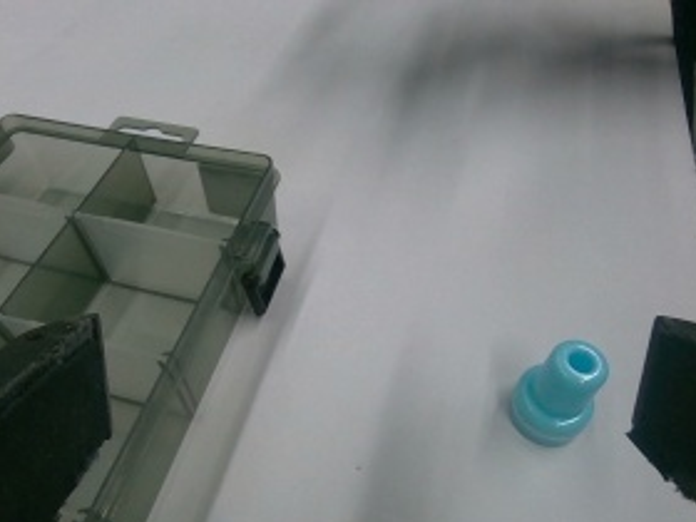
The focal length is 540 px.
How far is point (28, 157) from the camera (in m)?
0.251
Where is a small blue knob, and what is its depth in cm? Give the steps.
Pixel: (553, 408)
Edge pixels: (534, 365), (588, 419)
Size in the image = √((588 − 534)² + (419 − 365)²) = 76 px
Real size ≈ 2.5 cm
Depth = focal length × real size ÷ size in the image = 540 × 2.5 ÷ 76 = 17.8 cm
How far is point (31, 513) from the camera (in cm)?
6.6
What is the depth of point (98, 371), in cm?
8.1
